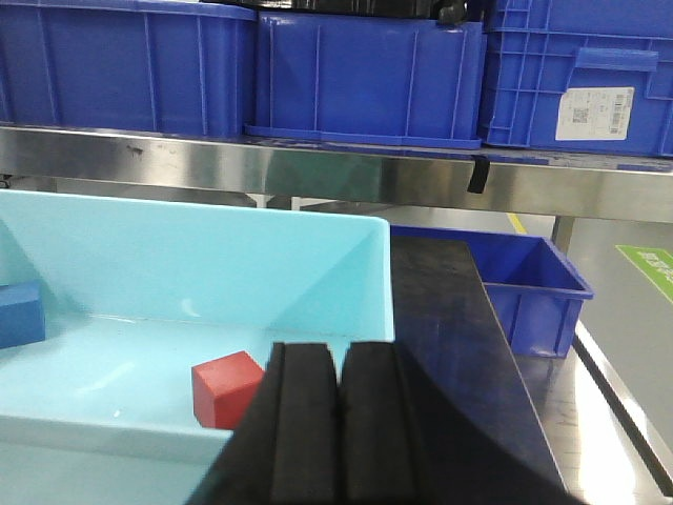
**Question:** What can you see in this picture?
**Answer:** Coloured blocks, a pale tub, blue crates, metal conveyor-like frames, a dark gripper

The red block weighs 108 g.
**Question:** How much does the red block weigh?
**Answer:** The red block weighs 108 g.

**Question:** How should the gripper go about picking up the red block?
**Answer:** Come down from above, close gently on two opposite sides, and lift it straight up clear of the tub's walls.

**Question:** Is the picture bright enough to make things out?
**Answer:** Yes, the scene is brightly lit and the main objects are easy to make out, though the gripper at the bottom is very dark.

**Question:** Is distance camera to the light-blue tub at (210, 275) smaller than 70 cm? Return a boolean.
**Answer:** true

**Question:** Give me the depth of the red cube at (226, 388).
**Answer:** approximately 29.2 cm

